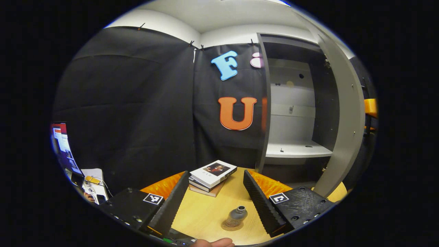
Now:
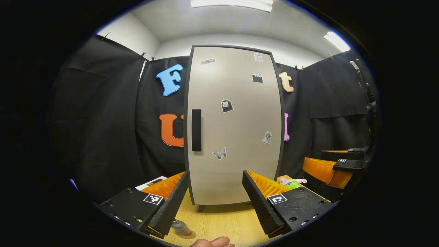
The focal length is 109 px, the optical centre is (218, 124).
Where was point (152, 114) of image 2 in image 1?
[210, 97]
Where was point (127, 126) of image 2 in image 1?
[184, 109]
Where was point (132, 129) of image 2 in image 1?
[188, 112]
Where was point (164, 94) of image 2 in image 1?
[222, 78]
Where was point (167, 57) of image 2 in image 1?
[218, 45]
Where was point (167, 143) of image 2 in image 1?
[226, 126]
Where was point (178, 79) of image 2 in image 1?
[235, 65]
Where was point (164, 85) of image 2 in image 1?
[221, 70]
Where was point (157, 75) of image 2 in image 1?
[212, 61]
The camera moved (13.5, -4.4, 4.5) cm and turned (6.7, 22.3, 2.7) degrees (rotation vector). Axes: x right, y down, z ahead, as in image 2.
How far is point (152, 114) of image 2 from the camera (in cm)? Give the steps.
Same point in image 1: (210, 97)
Lens distortion: too large to triangulate
Depth by eye ≈ 79.1 cm
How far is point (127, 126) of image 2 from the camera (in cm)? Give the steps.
Same point in image 1: (184, 109)
Lens distortion: too large to triangulate
Depth by eye ≈ 65.7 cm
